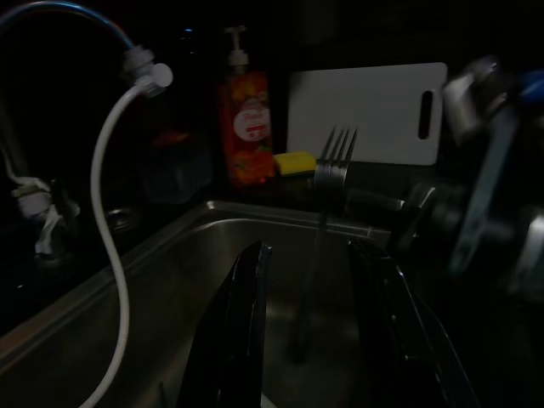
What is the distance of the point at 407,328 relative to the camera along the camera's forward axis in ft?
0.230

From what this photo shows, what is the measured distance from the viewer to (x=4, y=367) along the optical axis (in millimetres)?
343

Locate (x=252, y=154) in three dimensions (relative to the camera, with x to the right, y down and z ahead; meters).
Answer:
(-0.042, -0.091, 0.649)

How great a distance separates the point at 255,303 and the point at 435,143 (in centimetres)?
68.1

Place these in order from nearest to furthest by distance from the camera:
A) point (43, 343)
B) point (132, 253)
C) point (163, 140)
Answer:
point (43, 343)
point (132, 253)
point (163, 140)

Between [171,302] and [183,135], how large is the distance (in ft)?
0.947

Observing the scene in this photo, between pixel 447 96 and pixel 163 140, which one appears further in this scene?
pixel 163 140

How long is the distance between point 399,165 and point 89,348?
0.607m

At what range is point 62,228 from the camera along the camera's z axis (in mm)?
408

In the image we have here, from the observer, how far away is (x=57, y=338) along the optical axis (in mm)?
389

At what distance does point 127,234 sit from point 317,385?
14.32 inches

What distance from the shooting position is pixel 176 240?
1.824 ft

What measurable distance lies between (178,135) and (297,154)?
0.244 m

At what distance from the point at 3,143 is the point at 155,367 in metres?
0.361

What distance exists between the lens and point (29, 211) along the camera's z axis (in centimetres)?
40.5

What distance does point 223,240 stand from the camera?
2.001 feet

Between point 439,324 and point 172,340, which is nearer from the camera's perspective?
point 439,324

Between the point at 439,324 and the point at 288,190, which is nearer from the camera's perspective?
the point at 439,324

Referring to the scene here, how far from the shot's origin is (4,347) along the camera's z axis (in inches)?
13.83

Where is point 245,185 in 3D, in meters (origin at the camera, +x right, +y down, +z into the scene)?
(-0.058, -0.032, 0.662)

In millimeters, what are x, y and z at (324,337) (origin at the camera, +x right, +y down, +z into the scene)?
(82, 226, 580)

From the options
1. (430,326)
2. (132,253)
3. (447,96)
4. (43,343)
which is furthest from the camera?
(132,253)

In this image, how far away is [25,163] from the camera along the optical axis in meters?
0.399
